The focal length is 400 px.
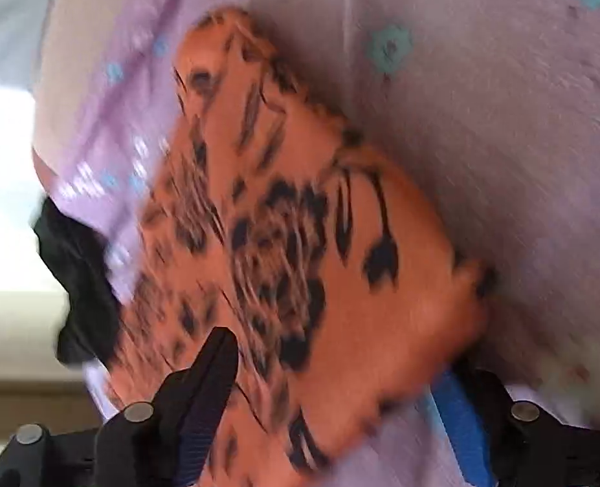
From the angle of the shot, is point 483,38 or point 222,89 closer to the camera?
point 483,38

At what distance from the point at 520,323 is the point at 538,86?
0.062 m

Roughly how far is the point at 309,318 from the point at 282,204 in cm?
4.2

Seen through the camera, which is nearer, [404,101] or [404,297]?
[404,297]

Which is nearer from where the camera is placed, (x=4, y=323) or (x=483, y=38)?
(x=483, y=38)

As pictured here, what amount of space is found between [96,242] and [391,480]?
0.617 m

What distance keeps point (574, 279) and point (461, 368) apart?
0.117 feet

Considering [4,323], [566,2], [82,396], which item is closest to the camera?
[566,2]

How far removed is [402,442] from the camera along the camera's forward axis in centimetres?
11.7

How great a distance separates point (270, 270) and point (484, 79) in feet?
0.310

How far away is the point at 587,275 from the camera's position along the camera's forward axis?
0.074m

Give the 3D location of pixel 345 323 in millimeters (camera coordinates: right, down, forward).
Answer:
(12, 21, 103)

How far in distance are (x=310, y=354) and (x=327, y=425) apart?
2.2 centimetres

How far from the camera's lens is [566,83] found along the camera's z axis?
77 millimetres

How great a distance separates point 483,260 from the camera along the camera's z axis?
101 millimetres

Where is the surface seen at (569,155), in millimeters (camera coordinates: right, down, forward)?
(65, -21, 78)

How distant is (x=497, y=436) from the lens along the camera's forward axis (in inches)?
2.68

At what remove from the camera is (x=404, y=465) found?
0.375 feet

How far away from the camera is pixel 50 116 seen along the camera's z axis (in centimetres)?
48.0

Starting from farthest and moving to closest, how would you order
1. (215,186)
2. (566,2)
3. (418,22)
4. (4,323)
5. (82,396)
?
(82,396)
(4,323)
(215,186)
(418,22)
(566,2)

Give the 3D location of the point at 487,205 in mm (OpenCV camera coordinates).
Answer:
(51, -10, 99)

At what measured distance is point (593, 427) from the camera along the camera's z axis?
0.068 meters

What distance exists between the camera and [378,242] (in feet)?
0.319
